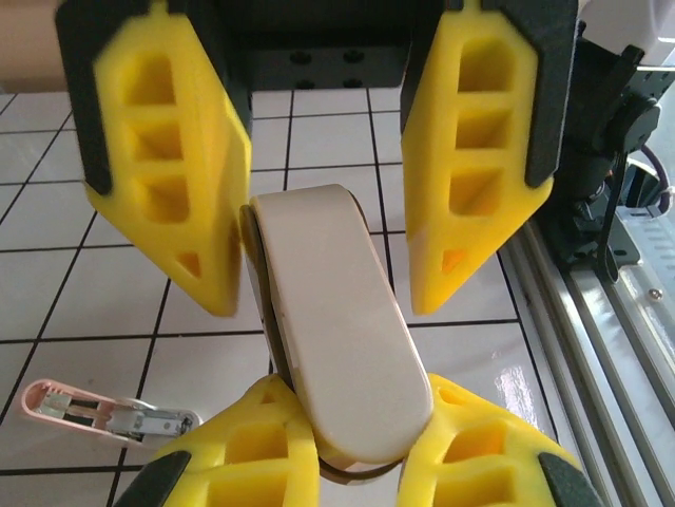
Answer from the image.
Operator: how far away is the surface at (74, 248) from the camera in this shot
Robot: 0.407 m
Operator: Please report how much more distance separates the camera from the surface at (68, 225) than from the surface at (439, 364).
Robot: 0.112 m
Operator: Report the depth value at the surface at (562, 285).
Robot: 0.353 m
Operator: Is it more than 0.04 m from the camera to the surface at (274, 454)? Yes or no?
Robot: Yes
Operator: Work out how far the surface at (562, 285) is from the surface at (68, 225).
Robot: 0.480 m
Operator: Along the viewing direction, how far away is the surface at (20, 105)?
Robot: 0.575 m
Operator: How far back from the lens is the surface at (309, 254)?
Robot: 0.086 m
